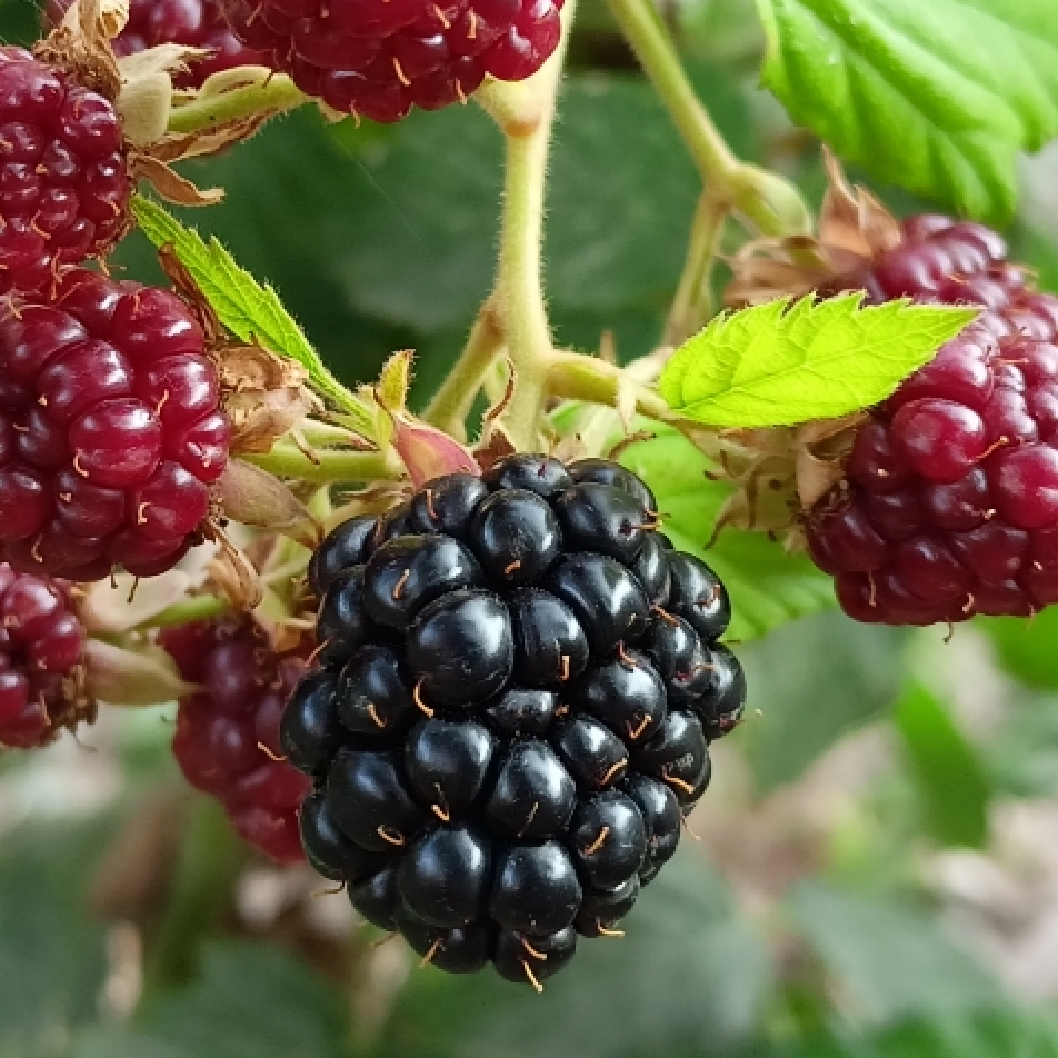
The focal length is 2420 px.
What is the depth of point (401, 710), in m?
0.108
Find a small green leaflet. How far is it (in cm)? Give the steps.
Pixel: (803, 358)
Edge pixels: (659, 390), (974, 314)
Size in the image = sqrt((974 - 659)^2 + (390 - 314)^2) = 324 px
Real size ≈ 1.5 cm
Distance from the camera = focal length * real size / size in the image = 2420 * 1.5 / 324 = 11.2 cm
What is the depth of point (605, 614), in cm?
10.9
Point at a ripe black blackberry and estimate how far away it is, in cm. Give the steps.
Pixel: (507, 712)
Edge pixels: (445, 965), (574, 463)
Size in the image = sqrt((574 - 445)^2 + (965 - 463)^2) = 518 px
Real size ≈ 2.3 cm
Distance from the camera = focal length * real size / size in the image = 2420 * 2.3 / 518 = 10.7 cm
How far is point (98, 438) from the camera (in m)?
0.109
